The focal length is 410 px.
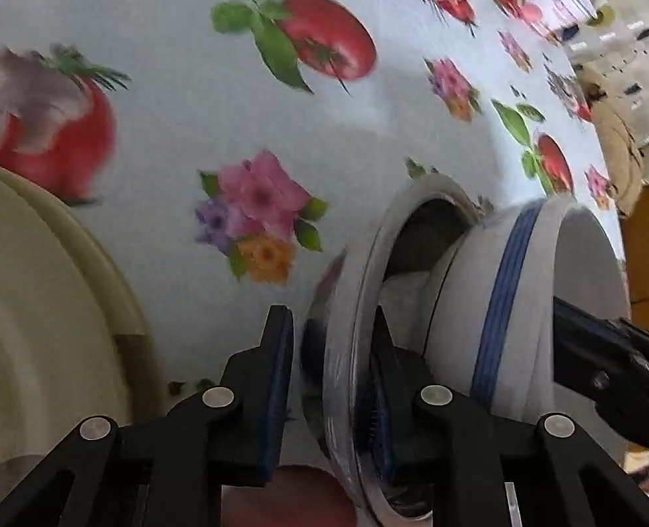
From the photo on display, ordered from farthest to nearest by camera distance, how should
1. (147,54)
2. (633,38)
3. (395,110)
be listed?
(633,38)
(395,110)
(147,54)

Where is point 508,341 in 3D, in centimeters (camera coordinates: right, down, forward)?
(4.1, 1.8, 8.3)

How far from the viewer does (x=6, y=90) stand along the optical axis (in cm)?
11.3

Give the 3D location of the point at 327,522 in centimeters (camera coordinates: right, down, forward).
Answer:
(0.1, 11.3, 15.1)

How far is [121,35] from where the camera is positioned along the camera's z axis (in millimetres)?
142

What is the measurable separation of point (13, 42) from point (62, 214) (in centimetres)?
9.0

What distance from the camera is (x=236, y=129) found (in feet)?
0.541

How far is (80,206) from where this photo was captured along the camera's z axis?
0.414ft

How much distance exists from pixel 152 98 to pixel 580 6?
0.500 meters

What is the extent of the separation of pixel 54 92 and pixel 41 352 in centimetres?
9.9

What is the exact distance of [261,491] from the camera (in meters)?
0.140

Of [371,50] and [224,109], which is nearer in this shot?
[224,109]

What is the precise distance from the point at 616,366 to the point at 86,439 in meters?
0.125

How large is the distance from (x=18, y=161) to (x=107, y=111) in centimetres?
4.2

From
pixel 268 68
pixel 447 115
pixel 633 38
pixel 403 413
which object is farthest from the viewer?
pixel 633 38

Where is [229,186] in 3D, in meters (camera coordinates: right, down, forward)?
(-0.038, -0.030, 0.158)

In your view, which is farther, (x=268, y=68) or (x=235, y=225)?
(x=268, y=68)

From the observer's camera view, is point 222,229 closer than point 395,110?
Yes

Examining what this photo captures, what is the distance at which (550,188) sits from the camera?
305 millimetres

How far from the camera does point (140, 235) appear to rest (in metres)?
0.136

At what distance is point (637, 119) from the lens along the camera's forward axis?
729mm

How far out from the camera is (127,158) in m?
0.138

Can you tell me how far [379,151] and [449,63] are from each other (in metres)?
0.127
